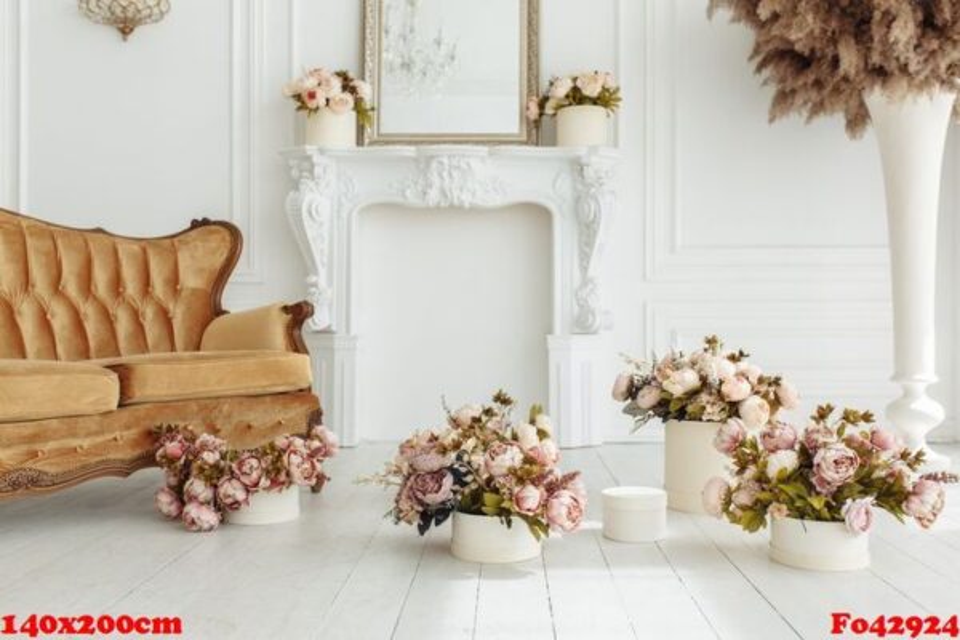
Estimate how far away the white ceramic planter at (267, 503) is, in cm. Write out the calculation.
Edges: (225, 516), (300, 503)
Physical span ≈ 21.4 cm
Span in the image = √((300 - 225)² + (516 - 503)²) = 76 px
Focal length ≈ 900 px
Distance = focal length × physical span / span in the image = 900 × 21.4 / 76 = 253.4 cm
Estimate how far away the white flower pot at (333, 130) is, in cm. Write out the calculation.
Edges: (304, 128), (357, 128)
Physical span ≈ 24.1 cm
Span in the image = 357 - 304 = 53 px
Distance = focal length × physical span / span in the image = 900 × 24.1 / 53 = 409.2 cm
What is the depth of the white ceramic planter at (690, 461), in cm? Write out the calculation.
Edges: (694, 421), (694, 514)
Physical span ≈ 27.3 cm
Span in the image = 514 - 421 = 93 px
Distance = focal length × physical span / span in the image = 900 × 27.3 / 93 = 264.2 cm
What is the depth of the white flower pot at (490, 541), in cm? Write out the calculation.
Edges: (450, 536), (542, 544)
Physical span ≈ 21.4 cm
Span in the image = √((542 - 450)² + (544 - 536)²) = 92 px
Distance = focal length × physical span / span in the image = 900 × 21.4 / 92 = 209.3 cm
